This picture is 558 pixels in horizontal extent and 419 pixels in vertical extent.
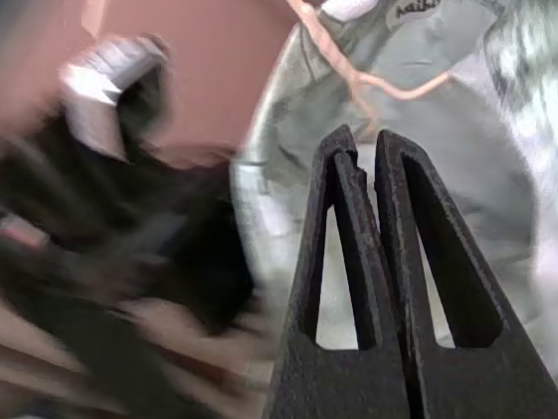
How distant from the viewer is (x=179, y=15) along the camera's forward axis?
162.8 centimetres

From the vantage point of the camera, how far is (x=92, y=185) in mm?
324

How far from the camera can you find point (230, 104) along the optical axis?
1747 mm

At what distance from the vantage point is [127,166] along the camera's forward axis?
1.056 feet

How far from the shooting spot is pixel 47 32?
1.60 m

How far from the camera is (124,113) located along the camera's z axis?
0.980 feet

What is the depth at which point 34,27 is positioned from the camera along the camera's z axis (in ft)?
5.22
